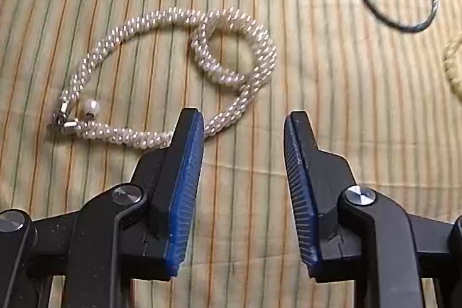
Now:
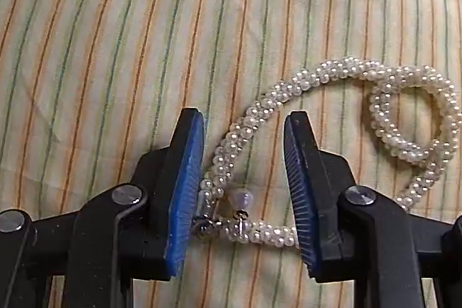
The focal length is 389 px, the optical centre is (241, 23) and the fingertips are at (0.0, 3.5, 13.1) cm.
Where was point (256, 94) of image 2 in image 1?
[103, 36]
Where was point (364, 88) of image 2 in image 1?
[190, 32]
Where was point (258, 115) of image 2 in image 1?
[102, 48]
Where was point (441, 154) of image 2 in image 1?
[252, 77]
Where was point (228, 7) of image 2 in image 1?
out of view
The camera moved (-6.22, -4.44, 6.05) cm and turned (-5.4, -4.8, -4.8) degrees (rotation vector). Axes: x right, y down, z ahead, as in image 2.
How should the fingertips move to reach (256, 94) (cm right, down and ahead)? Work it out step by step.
Match in image 1: (103, 36)
Lens distortion: small
With the camera's turn undone = (103, 36) rotated by (5.4, 4.8, 4.8) degrees = (139, -11)
Disparity in x = 139 - 256 = -117 px
Pixels from centre = 139 - 241 = -102 px
Depth = (focal length * move right - pixels from centre * move ahead) / disparity = (389 * (-6.22) - (-102) * 6.05) / (-117) = (-2419.58 - (-617.1)) / (-117) = -1802.48 / (-117) = 15.4 cm
Right of the camera = (x - centre x) * depth / focal length = (256 - 241) * 15.4 / 389 = 0.6 cm
Down from the camera = (y - centre y) * depth / focal length = (94 - 23) * 15.4 / 389 = 2.8 cm
From the fingertips = (right, down, depth) - fingertips = (0.6, 2.8, 15.4) - (0.0, 3.5, 13.1) = (0.6, -0.7, 2.3) cm
Is that point where the fingertips would close? no
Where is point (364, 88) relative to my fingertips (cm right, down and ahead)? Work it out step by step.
Match in image 1: (190, 32)
Lens distortion: small
With the camera's turn undone = (190, 32) rotated by (5.4, 4.8, 4.8) degrees = (224, -8)
Disparity in x = 224 - 364 = -140 px
Pixels from centre = 224 - 241 = -17 px
Depth = (focal length * move right - pixels from centre * move ahead) / disparity = (389 * (-6.22) - (-17) * 6.05) / (-140) = (-2419.58 - (-102.85)) / (-140) = -2316.73 / (-140) = 16.5 cm
Right of the camera ~ 5.5 cm
Down from the camera ~ 2.9 cm
From the fingertips = (right, down, depth) - fingertips = (5.5, 2.9, 16.5) - (0.0, 3.5, 13.1) = (5.5, -0.6, 3.4) cm
Is that point where the fingertips would close? no
